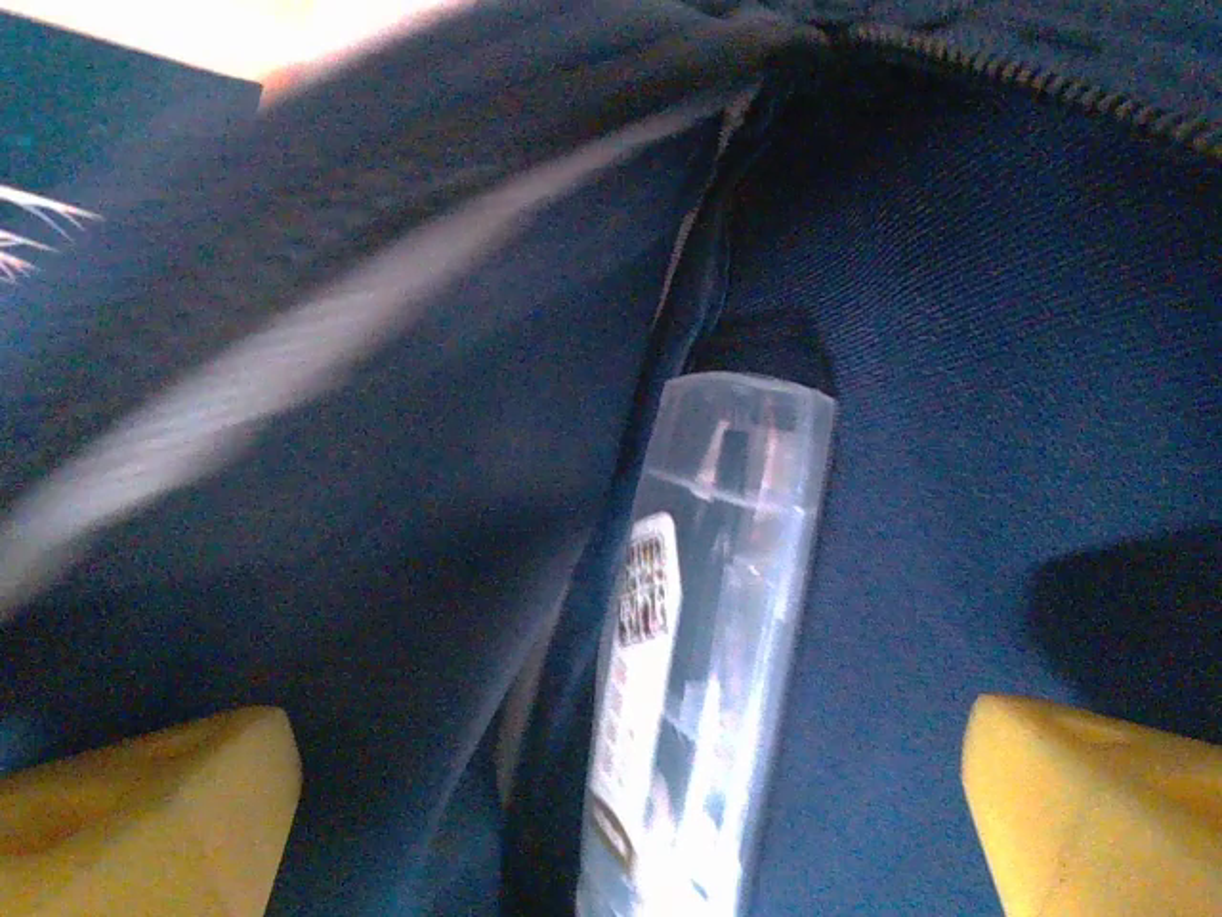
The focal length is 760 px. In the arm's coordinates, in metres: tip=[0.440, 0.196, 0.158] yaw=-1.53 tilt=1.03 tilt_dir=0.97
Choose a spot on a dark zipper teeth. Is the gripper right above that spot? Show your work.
Dark zipper teeth: pixel (1051, 85)
Going straight down, the gripper lands at: (885, 684)
Gap right in the picture ≈ 0.035 m
Gap up in the picture ≈ 0.083 m
Picture right, in the arm's axes = (cos(yaw), sin(yaw)) = (cos(-1.53), sin(-1.53)) = (0.041, -0.999)
Picture up, in the arm's axes = (-sin(yaw), cos(yaw)) = (0.999, 0.041)
Move = gap right × picture right + gap up × picture up = 0.035 × (0.041, -0.999) + 0.083 × (0.999, 0.041) = (0.084, -0.032) m
Goal = tip + move = (0.440, 0.196) + (0.084, -0.032) = (0.524, 0.164) m
Distance to move = √(0.084² + (-0.032)²) = 0.090 m
Lined up (within 0.02 m)? 0.090 ≥ 0.02, so no
